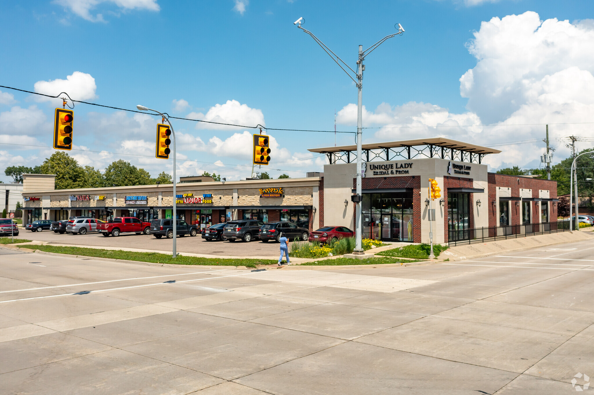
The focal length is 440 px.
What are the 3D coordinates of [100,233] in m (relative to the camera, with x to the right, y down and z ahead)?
(-22.61, 4.12, 51.09)

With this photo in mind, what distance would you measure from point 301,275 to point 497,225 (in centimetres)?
2648

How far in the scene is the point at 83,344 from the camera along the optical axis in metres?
8.38

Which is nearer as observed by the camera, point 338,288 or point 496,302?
point 496,302

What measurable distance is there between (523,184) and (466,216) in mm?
13801

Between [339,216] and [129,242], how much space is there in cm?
1761

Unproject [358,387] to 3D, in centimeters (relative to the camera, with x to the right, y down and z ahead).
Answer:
(86, 265, 620)

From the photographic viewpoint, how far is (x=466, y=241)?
31094 mm

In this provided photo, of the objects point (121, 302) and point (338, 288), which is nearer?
point (121, 302)

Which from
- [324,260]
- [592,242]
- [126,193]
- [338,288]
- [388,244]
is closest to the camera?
[338,288]

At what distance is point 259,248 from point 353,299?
59.5 feet

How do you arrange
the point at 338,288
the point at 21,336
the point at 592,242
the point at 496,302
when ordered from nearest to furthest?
1. the point at 21,336
2. the point at 496,302
3. the point at 338,288
4. the point at 592,242

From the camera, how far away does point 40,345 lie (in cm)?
836

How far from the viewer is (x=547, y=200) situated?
1964 inches

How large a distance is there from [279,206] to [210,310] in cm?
2971

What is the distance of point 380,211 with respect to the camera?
33750 mm

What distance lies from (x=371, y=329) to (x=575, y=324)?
4.55 m

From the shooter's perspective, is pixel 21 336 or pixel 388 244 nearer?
pixel 21 336

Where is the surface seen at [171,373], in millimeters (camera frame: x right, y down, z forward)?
(-1909, 2680, 6742)

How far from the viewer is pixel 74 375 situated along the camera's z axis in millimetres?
6691

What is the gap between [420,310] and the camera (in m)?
11.3

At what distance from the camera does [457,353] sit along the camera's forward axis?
775cm

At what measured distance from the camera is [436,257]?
25.8m
